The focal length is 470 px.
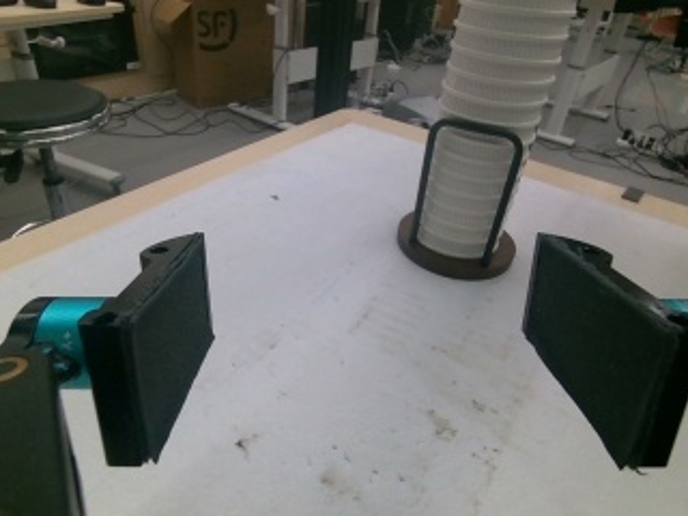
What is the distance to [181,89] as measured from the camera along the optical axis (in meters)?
2.63

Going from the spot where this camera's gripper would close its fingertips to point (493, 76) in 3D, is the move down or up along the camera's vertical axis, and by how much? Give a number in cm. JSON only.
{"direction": "up", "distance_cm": 13.3}

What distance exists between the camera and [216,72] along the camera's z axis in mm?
2501

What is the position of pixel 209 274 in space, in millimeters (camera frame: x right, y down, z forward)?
(-109, 13, 374)

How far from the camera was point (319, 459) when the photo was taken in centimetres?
25.3

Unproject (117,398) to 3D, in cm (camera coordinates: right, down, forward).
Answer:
(-3.3, 2.0, 6.6)

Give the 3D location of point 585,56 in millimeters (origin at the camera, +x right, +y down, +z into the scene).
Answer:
(1285, -1070, 2513)

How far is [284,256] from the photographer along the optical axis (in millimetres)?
404

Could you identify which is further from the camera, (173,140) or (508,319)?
(173,140)

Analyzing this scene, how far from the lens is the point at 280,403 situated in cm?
28.0

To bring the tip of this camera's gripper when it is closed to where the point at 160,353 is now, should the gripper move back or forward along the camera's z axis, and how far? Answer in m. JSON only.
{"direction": "back", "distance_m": 0.042}

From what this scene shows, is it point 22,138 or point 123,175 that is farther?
point 123,175

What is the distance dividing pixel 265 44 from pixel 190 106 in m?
0.55

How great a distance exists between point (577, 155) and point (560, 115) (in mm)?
286

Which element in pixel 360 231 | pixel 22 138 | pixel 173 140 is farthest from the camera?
pixel 173 140

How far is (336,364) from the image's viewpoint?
0.31 meters

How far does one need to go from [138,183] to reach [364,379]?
1717mm

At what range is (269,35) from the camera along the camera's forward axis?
8.424ft

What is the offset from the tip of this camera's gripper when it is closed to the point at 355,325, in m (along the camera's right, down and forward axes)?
(0.003, 0.042, 0.228)

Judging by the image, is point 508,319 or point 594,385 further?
point 508,319

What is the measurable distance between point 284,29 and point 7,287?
2.08 m

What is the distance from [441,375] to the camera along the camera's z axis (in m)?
0.31

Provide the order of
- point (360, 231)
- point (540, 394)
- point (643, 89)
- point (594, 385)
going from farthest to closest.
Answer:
1. point (643, 89)
2. point (360, 231)
3. point (540, 394)
4. point (594, 385)

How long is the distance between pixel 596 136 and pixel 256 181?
282.9cm

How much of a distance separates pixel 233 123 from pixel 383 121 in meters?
1.81

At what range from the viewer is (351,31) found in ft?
4.54

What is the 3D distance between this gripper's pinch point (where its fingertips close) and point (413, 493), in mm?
176
